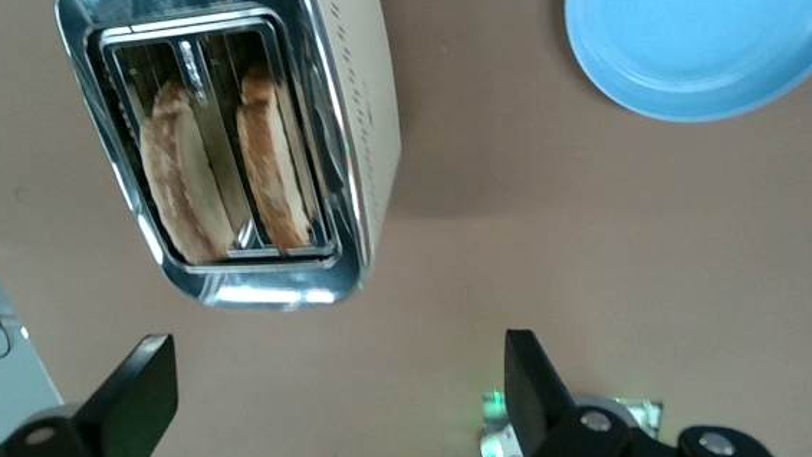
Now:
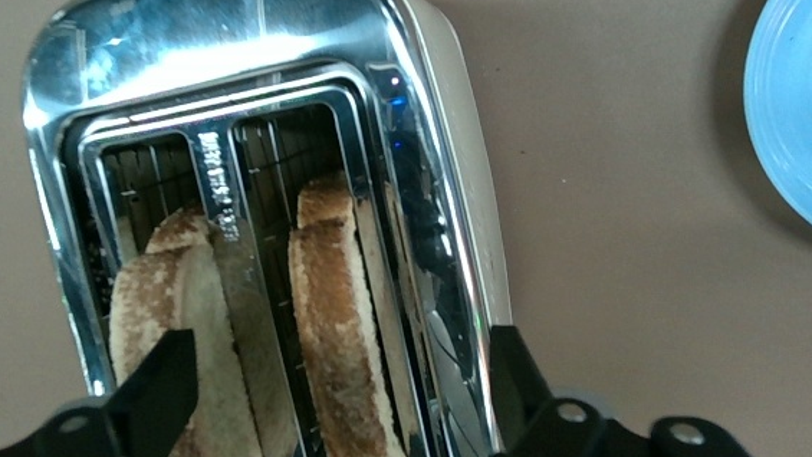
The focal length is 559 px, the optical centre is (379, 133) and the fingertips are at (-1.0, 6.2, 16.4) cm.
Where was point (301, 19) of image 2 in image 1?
out of view
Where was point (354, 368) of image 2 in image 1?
[274, 179]
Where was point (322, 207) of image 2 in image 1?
[256, 90]
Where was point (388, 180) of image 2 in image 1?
[295, 75]
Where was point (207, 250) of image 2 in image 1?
[189, 112]
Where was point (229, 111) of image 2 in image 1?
[196, 30]
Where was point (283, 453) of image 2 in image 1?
[241, 220]
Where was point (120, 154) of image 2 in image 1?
[125, 49]
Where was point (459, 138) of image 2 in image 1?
[350, 40]
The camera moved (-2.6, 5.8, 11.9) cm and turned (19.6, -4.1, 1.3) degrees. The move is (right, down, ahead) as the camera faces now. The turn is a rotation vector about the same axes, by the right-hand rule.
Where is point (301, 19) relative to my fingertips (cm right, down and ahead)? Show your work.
In image 1: out of view, so can't triangulate
Estimated depth: about 17.2 cm
Right of the camera = (x - centre x) * depth / focal length = (301 - 379) * 17.2 / 559 = -2.4 cm
Down from the camera = (y - centre y) * depth / focal length = (19 - 133) * 17.2 / 559 = -3.5 cm
Offset = (right, down, depth) - fingertips = (-2.4, -3.5, 17.2) - (-1.0, 6.2, 16.4) = (-1.4, -9.7, 0.8) cm
Between the fingers? no
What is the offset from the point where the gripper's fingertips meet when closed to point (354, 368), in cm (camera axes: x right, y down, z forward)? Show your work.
In image 1: (274, 179)
Lens distortion: small
Corrected for the turn = (274, 179) rotated by (-19.6, 4.1, -1.3) degrees = (311, 386)
Parallax in x = 311 - 354 = -43 px
Pixels from centre = 311 - 379 = -68 px
Depth = (focal length * move right - pixels from centre * move ahead) / parallax = (559 * (-2.6) - (-68) * 11.9) / (-43) = (-1453.4 - (-809.2)) / (-43) = -644.2 / (-43) = 15.0 cm
Right of the camera = (x - centre x) * depth / focal length = (354 - 379) * 15.0 / 559 = -0.7 cm
Down from the camera = (y - centre y) * depth / focal length = (368 - 133) * 15.0 / 559 = 6.3 cm
Offset = (right, down, depth) - fingertips = (-0.7, 6.3, 15.0) - (-1.0, 6.2, 16.4) = (0.3, 0.1, -1.4) cm
Between the fingers? yes
